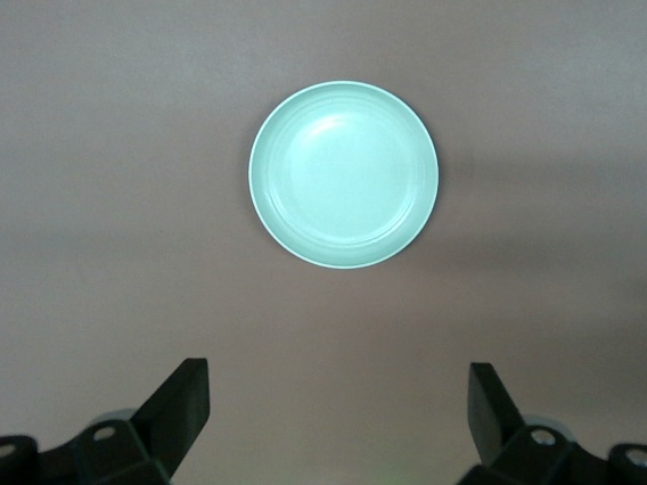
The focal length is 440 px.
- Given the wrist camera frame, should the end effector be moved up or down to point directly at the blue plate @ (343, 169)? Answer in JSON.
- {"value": "up"}
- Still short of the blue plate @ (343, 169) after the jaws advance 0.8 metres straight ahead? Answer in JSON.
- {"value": false}
